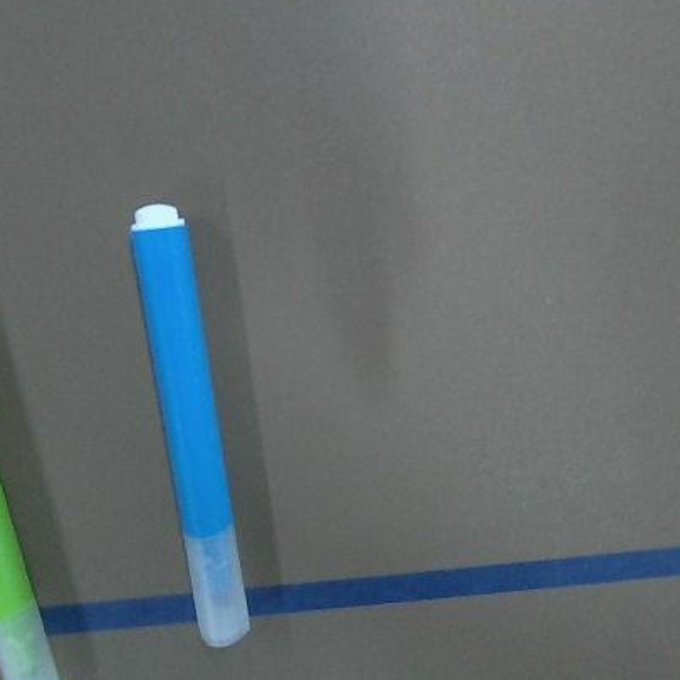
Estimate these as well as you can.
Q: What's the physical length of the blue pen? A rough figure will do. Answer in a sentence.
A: I'd say 13 centimetres.
